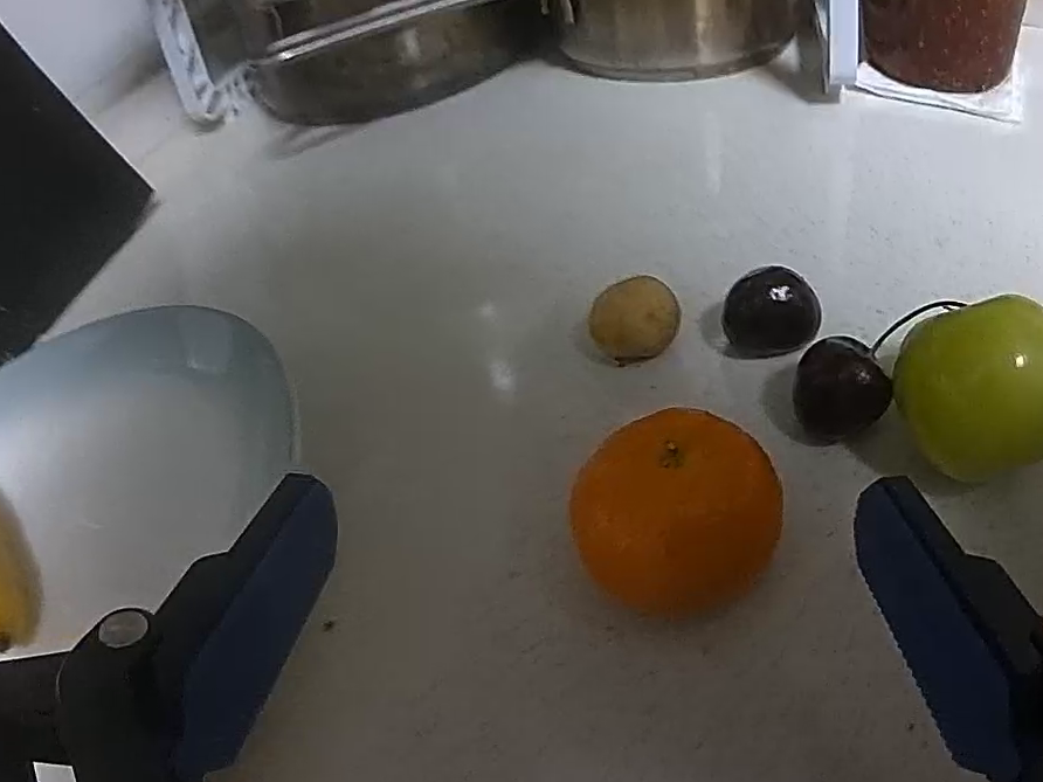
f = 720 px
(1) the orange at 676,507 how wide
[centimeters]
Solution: Just about 4.5 centimeters.
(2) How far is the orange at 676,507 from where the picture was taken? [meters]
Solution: I'd estimate 0.139 meters.
